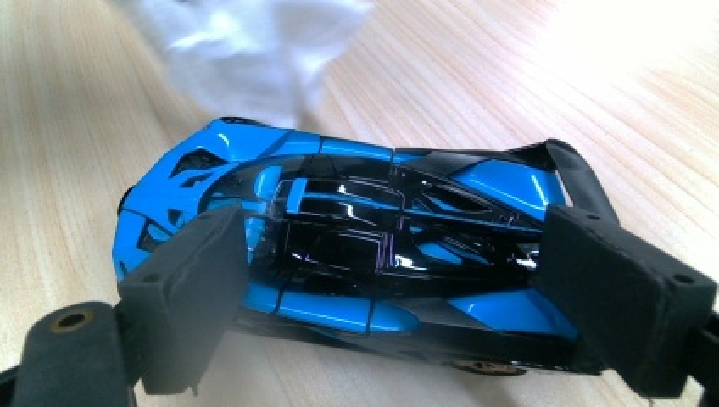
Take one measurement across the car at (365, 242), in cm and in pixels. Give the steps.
Actual span ≈ 6.3 cm
Opposite edges: (358, 348), (372, 145)
Span in pixels = √((372 - 358)² + (348 - 145)²) = 203 px
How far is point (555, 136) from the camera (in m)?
0.16
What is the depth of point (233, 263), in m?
0.08
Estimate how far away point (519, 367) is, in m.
0.09
